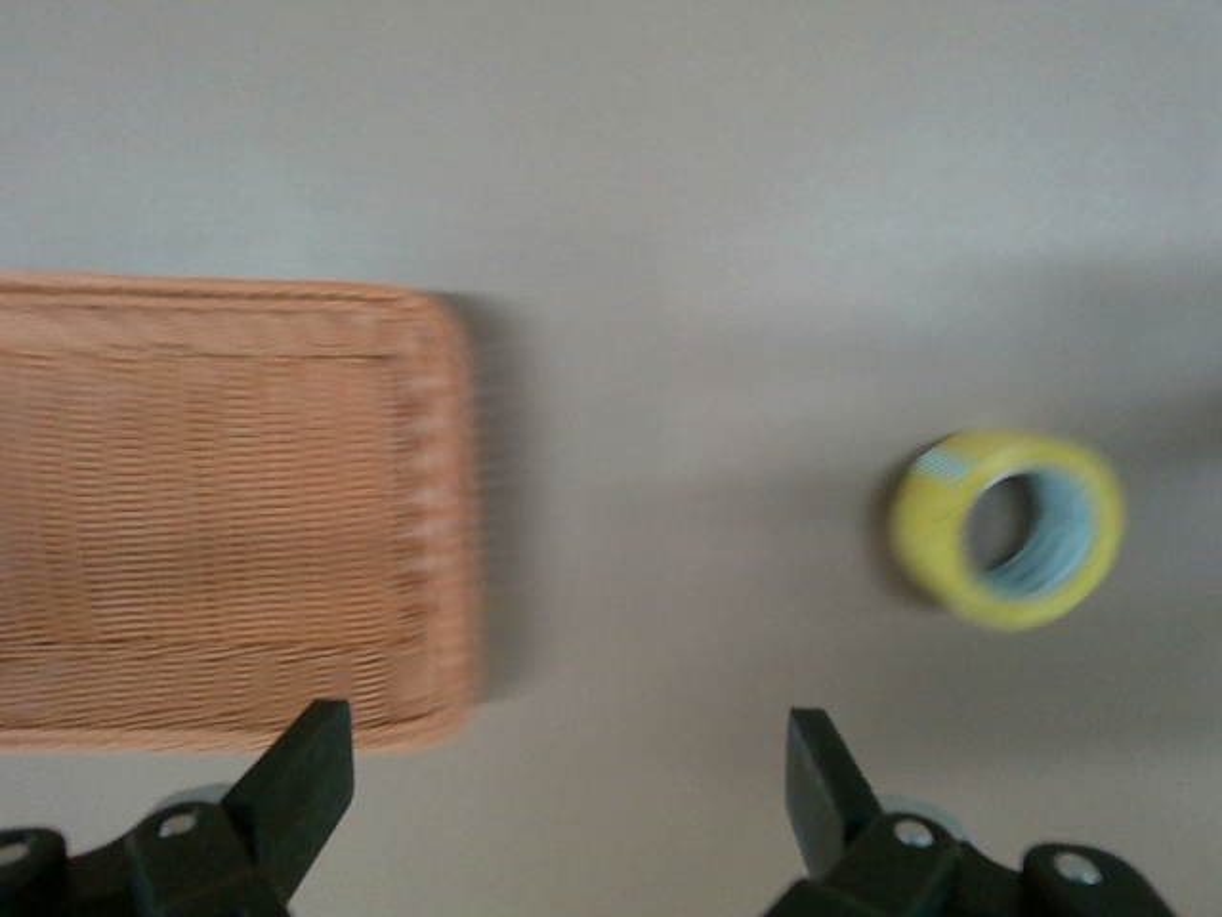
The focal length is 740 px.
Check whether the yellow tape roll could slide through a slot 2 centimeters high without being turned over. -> No.
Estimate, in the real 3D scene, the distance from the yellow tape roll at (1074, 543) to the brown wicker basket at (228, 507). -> 48.2 centimeters.
